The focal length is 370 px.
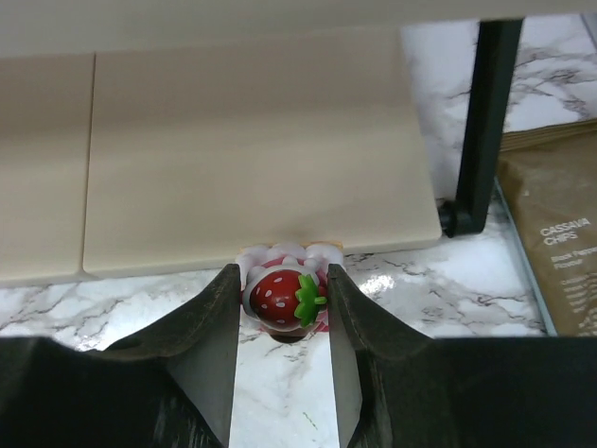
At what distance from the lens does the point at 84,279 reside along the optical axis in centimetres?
24.8

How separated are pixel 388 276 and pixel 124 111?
0.219 metres

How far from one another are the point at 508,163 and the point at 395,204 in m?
0.087

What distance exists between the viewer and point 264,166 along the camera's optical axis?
9.83 inches

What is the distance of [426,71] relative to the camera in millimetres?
300

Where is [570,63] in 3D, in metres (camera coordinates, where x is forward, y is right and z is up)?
(0.302, 0.225, 0.133)

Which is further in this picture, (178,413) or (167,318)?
(167,318)

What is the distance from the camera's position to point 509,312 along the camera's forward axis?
252 mm

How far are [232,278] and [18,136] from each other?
0.230 m

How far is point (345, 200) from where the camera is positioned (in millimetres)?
243

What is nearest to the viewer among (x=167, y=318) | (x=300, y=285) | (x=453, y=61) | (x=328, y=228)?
(x=167, y=318)

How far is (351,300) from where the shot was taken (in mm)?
103

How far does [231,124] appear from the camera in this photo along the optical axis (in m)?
0.258

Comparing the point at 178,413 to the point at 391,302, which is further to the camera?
the point at 391,302

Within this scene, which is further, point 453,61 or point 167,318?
point 453,61

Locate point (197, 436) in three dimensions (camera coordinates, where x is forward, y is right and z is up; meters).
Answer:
(0.077, -0.021, -0.044)

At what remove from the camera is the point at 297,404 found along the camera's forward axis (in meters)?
0.237

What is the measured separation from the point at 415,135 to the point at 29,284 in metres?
0.280

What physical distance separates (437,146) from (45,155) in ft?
0.919

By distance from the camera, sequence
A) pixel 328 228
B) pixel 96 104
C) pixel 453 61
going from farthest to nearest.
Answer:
pixel 453 61 → pixel 96 104 → pixel 328 228

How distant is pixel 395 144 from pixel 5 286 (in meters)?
0.281

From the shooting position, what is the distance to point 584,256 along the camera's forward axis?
233 mm

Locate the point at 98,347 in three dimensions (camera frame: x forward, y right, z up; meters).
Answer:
(0.246, -0.133, -0.082)
